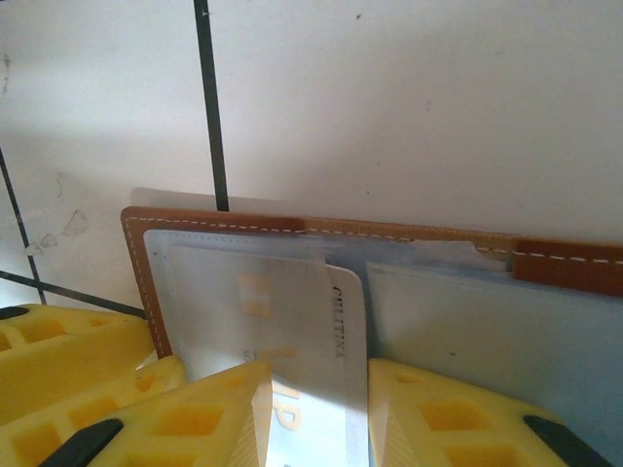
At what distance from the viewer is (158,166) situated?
0.349 feet

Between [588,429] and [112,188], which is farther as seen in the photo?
[112,188]

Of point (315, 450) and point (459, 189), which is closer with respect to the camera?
point (459, 189)

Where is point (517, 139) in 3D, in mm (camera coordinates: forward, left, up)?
(67, -36, 17)

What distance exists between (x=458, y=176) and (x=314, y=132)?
0.102 feet

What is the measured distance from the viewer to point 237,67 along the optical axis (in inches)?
3.40

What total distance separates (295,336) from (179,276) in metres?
0.037

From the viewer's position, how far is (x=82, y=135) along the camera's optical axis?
0.116m

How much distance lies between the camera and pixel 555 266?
0.069m

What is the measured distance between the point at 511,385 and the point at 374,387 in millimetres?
29

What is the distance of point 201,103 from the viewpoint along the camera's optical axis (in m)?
0.094

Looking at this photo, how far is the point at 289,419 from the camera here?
10.4cm

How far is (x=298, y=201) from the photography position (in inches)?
3.55

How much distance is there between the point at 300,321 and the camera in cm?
9.3

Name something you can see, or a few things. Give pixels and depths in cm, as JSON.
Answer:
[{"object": "pale grey credit card", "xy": [311, 321], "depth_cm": 9.2}]

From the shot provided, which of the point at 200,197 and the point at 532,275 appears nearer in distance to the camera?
the point at 532,275

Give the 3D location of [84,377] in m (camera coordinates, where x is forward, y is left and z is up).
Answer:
(0.116, 0.069, -0.043)
